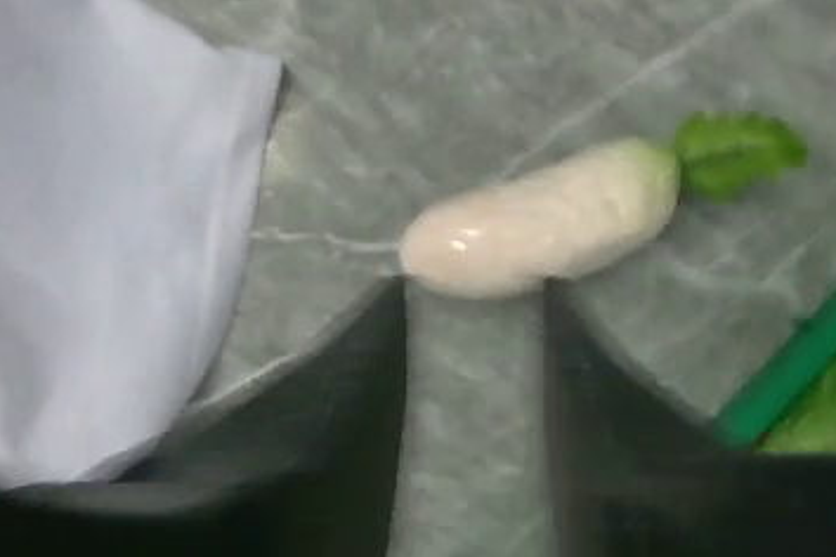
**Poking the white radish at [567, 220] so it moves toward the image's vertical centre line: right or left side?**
Right.

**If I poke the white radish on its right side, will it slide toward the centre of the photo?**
Yes.

